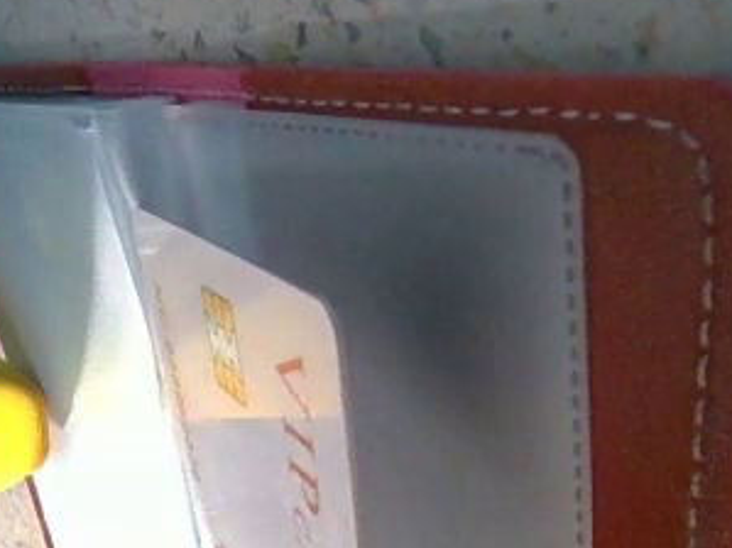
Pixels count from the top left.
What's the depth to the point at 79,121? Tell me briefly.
It's 5 inches away.
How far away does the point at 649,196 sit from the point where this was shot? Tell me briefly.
It's about 3 inches away.
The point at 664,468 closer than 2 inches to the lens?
nope
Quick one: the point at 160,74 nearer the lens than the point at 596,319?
nope
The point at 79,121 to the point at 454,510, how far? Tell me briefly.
~3 inches
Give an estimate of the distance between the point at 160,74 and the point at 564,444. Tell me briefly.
3 inches
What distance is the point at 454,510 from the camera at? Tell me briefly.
Maybe 4 inches.
